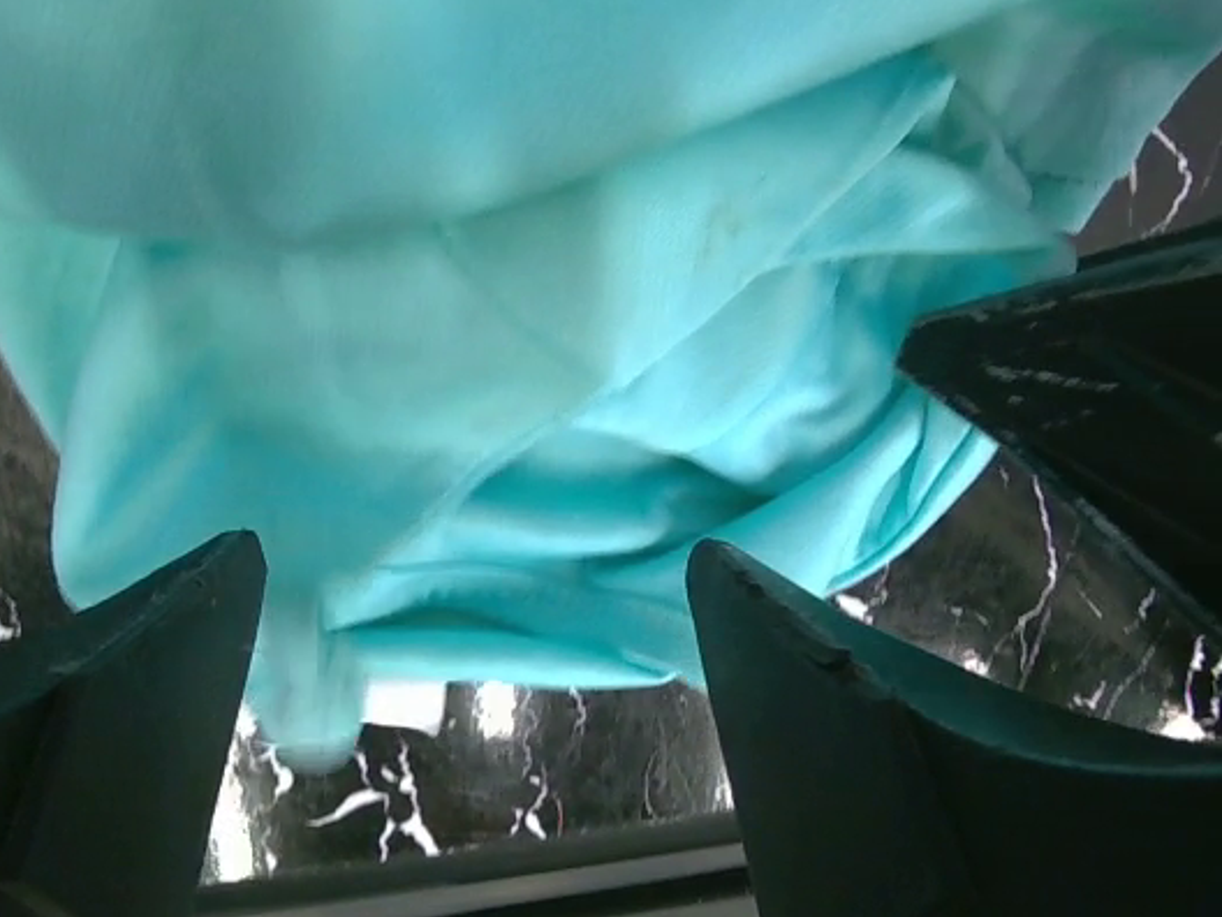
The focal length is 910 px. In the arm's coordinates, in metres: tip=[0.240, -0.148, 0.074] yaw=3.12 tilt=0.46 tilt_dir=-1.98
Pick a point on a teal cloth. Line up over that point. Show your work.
Teal cloth: pixel (475, 244)
Spot straight below the gripper: (442, 462)
Gap right in the picture ≈ 0.004 m
Gap up in the picture ≈ 0.047 m
Picture right, in the arm's axes = (cos(yaw), sin(yaw)) = (cos(3.12), sin(3.12)) = (-1.000, 0.022)
Picture up, in the arm's axes = (-sin(yaw), cos(yaw)) = (-0.022, -1.000)
Move = gap right · picture right + gap up · picture up = 0.004 · (-1.000, 0.022) + 0.047 · (-0.022, -1.000) = (-0.005, -0.047) m
New position = tip + move = (0.240, -0.148) + (-0.005, -0.047) = (0.235, -0.195) m
Distance to move = √((-0.005)² + (-0.047)²) = 0.047 m
Lined up already (within 0.02 m)? 0.047 ≥ 0.02, so no
